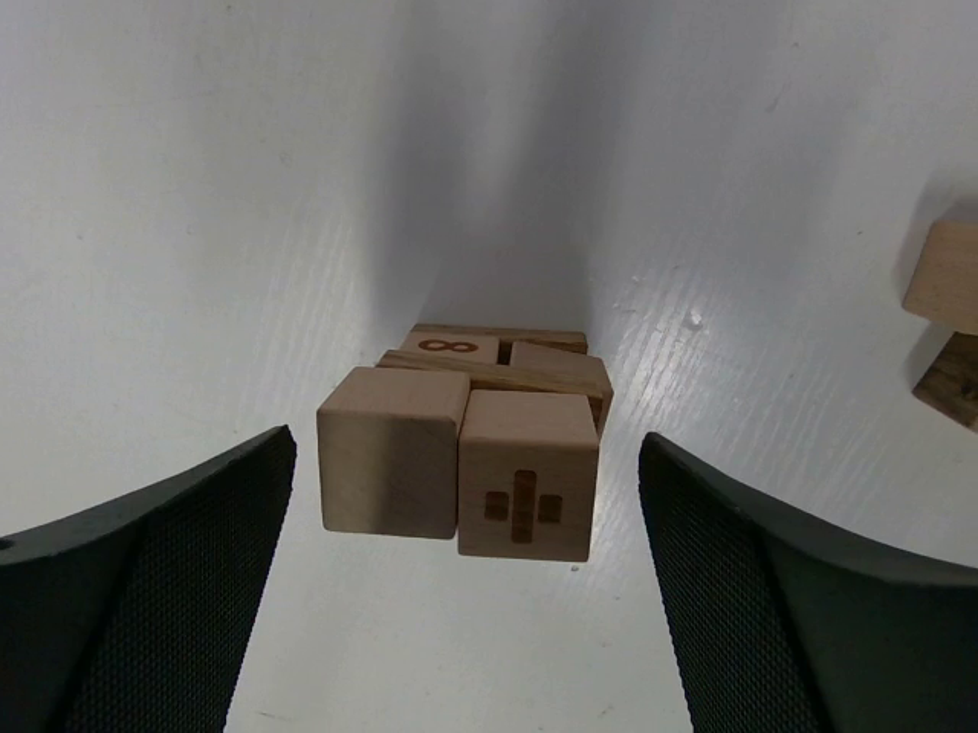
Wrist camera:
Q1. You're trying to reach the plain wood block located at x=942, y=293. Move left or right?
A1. Right.

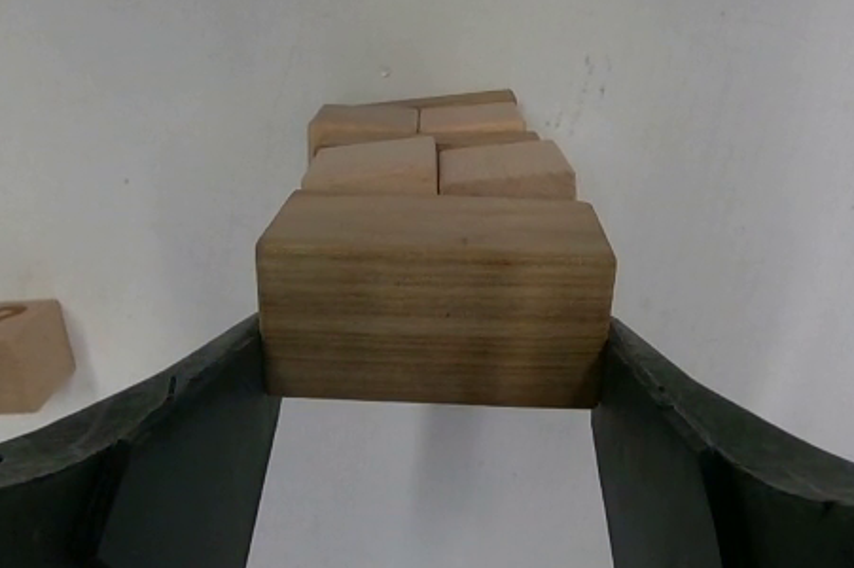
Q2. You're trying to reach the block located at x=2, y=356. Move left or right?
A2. Left.

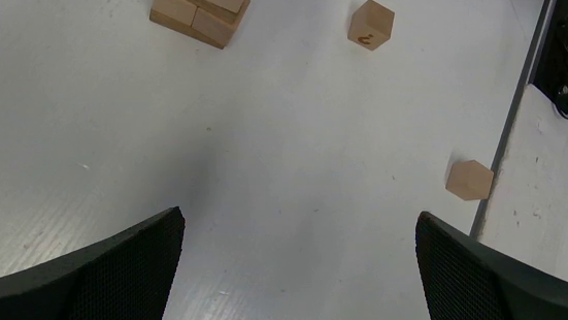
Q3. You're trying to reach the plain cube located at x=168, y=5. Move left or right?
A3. Left.

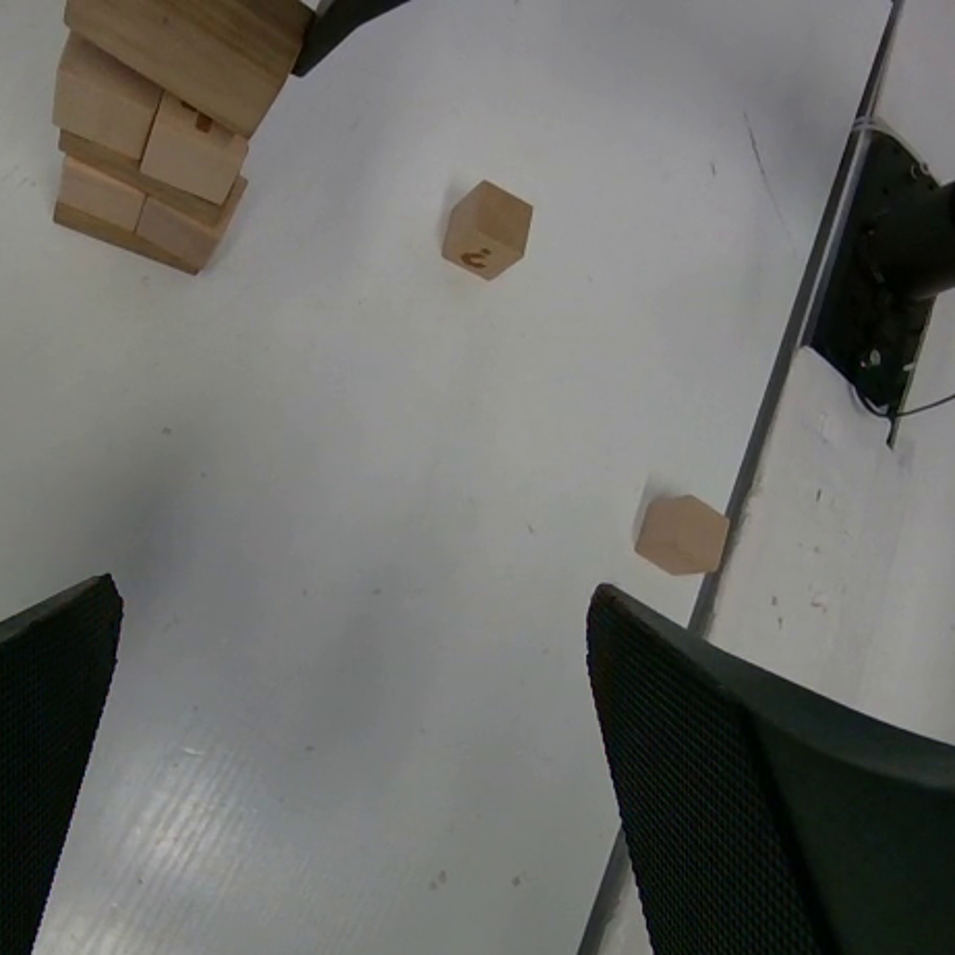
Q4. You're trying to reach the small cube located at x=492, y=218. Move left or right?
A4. Right.

